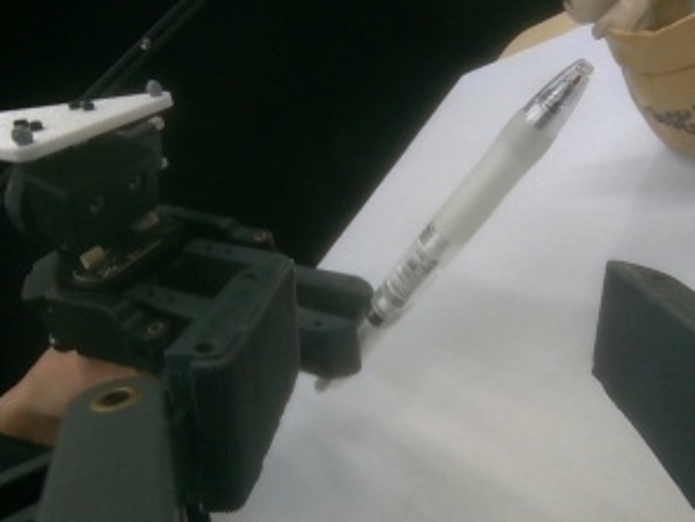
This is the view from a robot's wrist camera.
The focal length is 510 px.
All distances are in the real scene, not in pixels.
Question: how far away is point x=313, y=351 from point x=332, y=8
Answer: Looks like 1.299 meters.

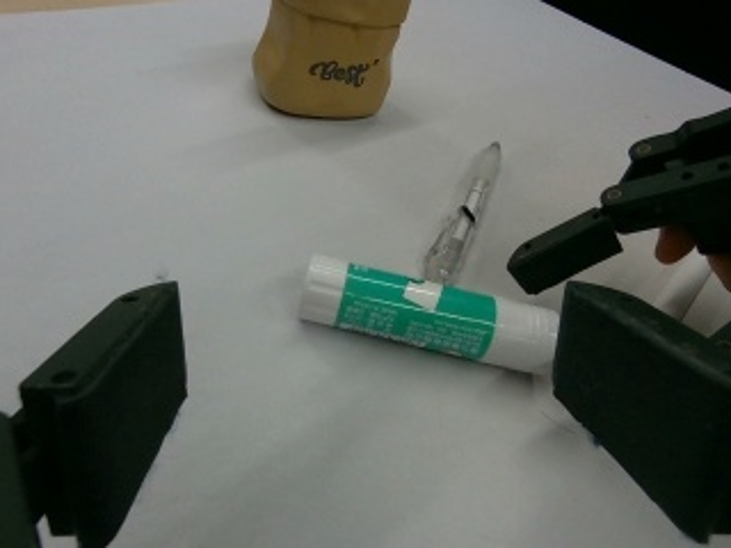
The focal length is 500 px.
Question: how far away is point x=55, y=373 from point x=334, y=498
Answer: Looks like 0.106 meters.

